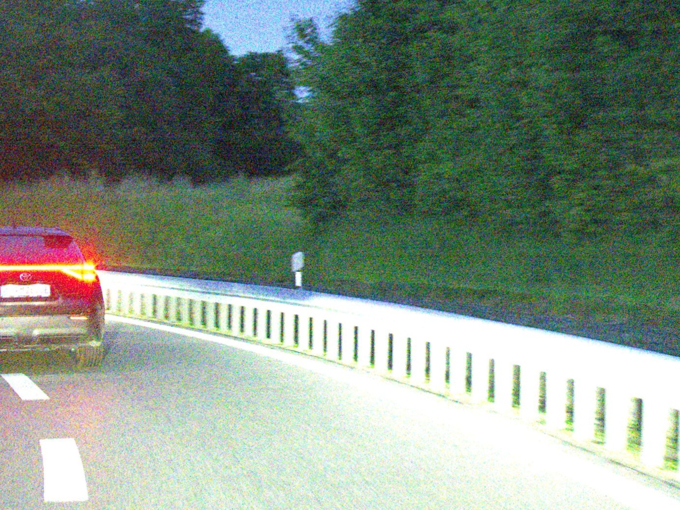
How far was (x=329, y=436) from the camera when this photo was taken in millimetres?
12631

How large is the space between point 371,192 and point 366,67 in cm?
228

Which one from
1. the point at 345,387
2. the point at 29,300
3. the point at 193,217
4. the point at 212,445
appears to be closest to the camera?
the point at 212,445

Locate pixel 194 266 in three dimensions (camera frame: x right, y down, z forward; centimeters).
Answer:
(-270, 21, 3171)

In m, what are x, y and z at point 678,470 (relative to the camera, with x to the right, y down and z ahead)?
(2.11, 1.33, 10.51)

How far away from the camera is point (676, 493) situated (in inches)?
384

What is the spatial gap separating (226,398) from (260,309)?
762 centimetres

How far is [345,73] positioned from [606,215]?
7.05 m

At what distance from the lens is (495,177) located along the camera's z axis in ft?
76.9

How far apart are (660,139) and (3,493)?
1049 centimetres

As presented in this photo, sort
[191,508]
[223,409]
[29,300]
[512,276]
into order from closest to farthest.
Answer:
[191,508]
[223,409]
[29,300]
[512,276]

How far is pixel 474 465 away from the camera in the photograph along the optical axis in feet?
36.1

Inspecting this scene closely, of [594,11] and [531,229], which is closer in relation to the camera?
[594,11]

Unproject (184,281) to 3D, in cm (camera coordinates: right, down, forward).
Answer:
(-247, 42, 2699)

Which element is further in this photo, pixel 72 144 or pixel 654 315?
pixel 72 144

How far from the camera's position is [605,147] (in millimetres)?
19797

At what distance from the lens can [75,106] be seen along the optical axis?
60.4 meters

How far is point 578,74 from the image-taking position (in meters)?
20.4

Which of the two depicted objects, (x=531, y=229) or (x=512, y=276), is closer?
(x=512, y=276)

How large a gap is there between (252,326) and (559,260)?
21.2ft

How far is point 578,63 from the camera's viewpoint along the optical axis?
20.3 m

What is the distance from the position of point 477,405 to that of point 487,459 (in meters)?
3.33

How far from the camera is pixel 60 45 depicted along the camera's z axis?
191 ft
